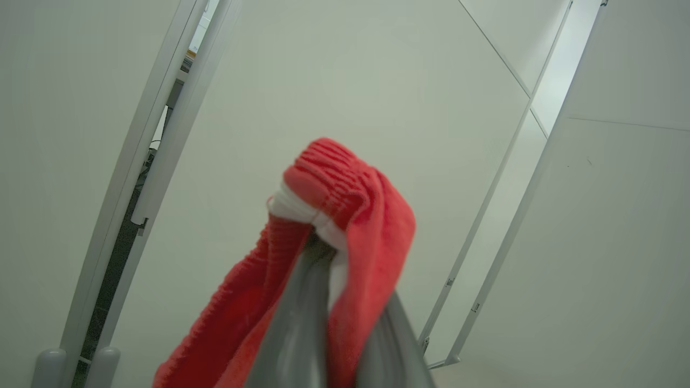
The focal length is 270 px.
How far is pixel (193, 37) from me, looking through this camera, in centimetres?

Depth: 40.0 centimetres.

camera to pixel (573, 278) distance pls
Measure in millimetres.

Close to 736 millimetres.

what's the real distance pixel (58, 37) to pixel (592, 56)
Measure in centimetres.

About 134.9 centimetres.

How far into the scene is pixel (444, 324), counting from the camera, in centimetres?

The camera is 100.7 centimetres from pixel (444, 324).

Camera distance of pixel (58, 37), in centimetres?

Roughly 31.4 centimetres from the viewpoint.

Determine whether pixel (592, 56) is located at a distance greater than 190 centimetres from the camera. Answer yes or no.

No.

